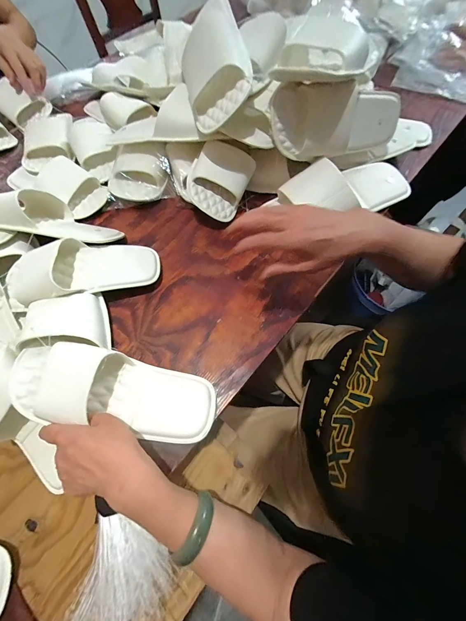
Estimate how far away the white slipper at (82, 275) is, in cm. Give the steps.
Opposite edges: (5, 282), (159, 256)
True span across the view ≈ 23.7 cm
Span in the image = √((159 − 5)² + (282 − 256)²) = 156 px
Focal length ≈ 280 px
Depth = focal length × true span ÷ span in the image = 280 × 23.7 ÷ 156 = 42.5 cm
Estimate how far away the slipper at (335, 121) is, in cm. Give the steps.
Opposite edges: (270, 120), (400, 115)
True span across the view ≈ 20.6 cm
Span in the image = √((400 − 270)² + (120 − 115)²) = 130 px
Depth = focal length × true span ÷ span in the image = 280 × 20.6 ÷ 130 = 44.4 cm
